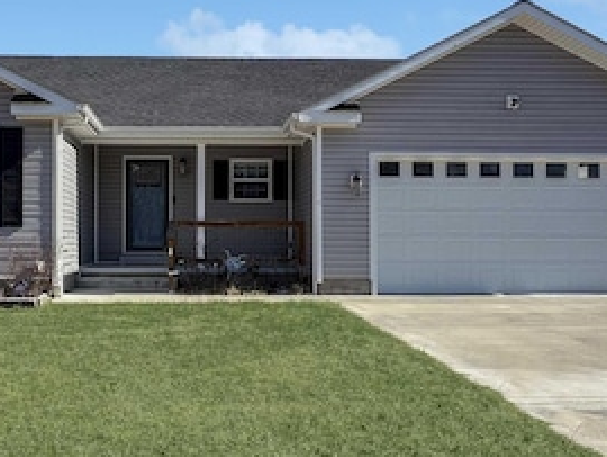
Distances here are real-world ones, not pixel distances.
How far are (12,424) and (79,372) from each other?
1.91m

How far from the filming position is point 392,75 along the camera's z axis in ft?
49.3

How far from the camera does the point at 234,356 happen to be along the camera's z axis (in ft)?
28.6

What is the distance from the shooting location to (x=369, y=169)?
50.4ft

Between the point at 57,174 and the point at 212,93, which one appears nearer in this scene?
the point at 57,174

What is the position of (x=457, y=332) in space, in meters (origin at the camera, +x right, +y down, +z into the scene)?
(1.89, 1.27, 10.88)

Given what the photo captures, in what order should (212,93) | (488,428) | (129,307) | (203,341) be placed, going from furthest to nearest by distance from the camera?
1. (212,93)
2. (129,307)
3. (203,341)
4. (488,428)

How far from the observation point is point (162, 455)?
5.18 m

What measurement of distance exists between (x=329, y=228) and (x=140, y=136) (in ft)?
13.2

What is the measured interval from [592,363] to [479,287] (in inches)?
276

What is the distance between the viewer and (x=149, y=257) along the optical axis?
18.0 metres

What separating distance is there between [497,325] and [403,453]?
6.53 m

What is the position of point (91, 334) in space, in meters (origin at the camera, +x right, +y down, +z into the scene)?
(-2.54, 1.26, 10.16)

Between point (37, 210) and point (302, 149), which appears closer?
point (37, 210)

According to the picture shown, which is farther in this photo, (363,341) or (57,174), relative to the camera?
(57,174)

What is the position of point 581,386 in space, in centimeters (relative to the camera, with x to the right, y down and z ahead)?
(237, 135, 763)

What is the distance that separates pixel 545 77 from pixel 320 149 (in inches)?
168

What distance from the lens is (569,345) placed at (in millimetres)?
9935

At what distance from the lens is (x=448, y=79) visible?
15.4 metres

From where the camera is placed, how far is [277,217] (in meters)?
17.9

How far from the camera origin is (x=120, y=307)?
42.3ft

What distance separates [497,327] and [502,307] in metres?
2.49

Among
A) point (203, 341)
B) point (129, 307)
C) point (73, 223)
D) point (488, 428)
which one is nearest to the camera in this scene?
point (488, 428)
